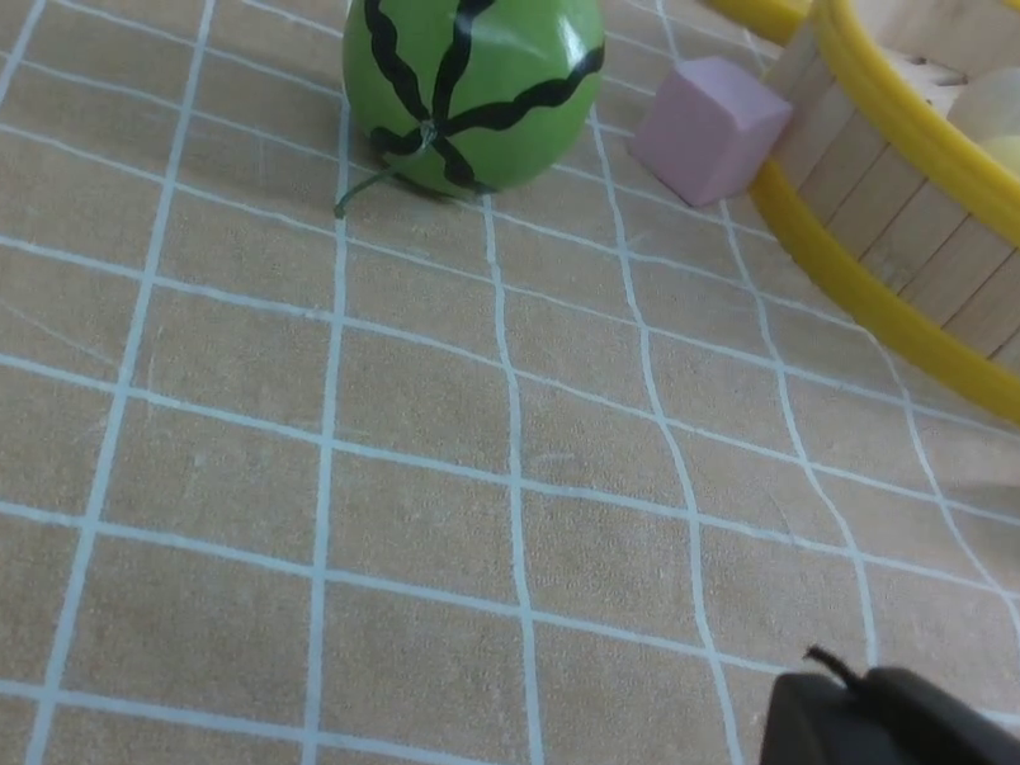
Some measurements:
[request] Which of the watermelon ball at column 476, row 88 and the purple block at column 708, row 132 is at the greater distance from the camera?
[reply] the purple block
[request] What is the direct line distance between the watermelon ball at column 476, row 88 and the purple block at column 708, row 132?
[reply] ~12.4 centimeters
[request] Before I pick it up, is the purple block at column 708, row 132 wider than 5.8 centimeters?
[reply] no
